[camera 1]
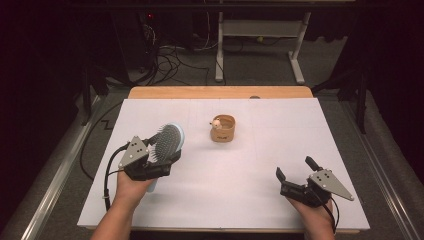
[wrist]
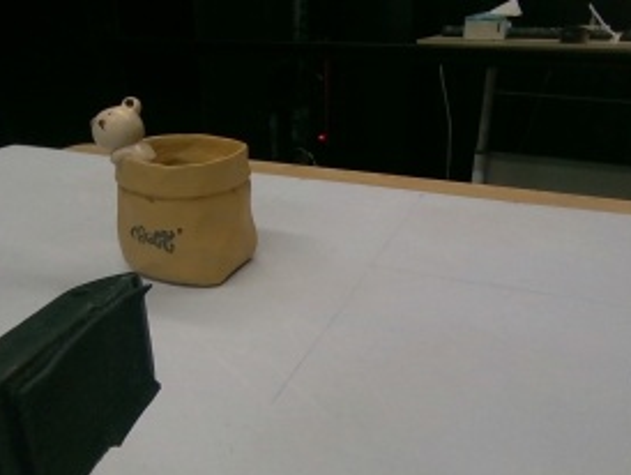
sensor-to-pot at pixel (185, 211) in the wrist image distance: 28 cm.
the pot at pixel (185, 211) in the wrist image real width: 8 cm.
